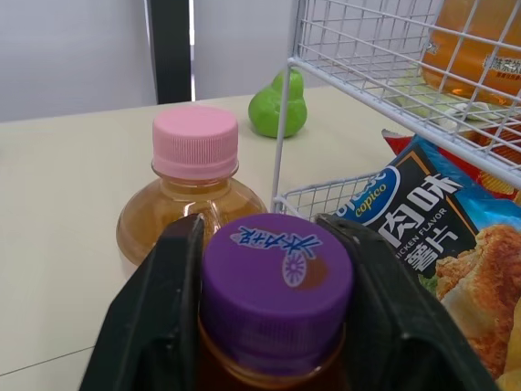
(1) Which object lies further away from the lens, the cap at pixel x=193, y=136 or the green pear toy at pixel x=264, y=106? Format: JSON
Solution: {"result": "green pear toy"}
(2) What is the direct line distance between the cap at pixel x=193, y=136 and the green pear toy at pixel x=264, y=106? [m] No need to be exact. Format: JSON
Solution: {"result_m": 0.36}
